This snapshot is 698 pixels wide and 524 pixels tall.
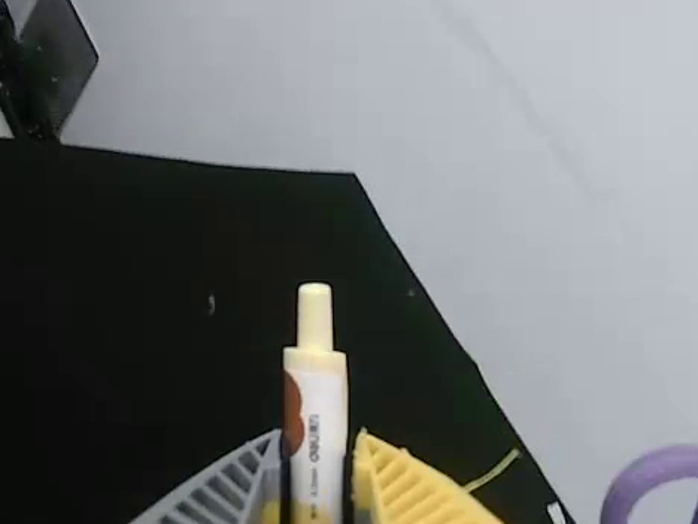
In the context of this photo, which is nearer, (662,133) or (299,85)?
(662,133)

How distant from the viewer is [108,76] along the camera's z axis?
47.39 inches

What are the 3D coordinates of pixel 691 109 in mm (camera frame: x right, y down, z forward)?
(302, -134, 601)

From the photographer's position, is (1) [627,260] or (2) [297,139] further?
(2) [297,139]

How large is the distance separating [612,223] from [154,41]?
80.8cm

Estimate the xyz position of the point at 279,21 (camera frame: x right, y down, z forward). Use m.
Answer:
(-0.095, -0.330, 0.925)

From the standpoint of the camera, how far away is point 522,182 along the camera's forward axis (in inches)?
27.60

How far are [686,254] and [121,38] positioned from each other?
3.202 feet

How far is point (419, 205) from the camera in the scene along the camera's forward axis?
78.7 cm

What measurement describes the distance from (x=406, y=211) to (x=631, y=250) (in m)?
0.26

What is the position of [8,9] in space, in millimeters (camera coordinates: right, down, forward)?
(-724, -536, 1430)

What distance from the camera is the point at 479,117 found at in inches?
28.74

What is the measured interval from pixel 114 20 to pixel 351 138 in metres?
0.60

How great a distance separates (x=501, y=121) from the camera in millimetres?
714

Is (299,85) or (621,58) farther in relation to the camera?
(299,85)

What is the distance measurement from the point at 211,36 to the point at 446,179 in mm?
482

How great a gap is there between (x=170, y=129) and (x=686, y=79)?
2.515 ft

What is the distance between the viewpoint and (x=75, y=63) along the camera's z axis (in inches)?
50.20

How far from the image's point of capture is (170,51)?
1088 mm

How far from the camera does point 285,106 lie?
92.5 cm

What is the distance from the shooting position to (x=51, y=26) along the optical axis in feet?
4.34
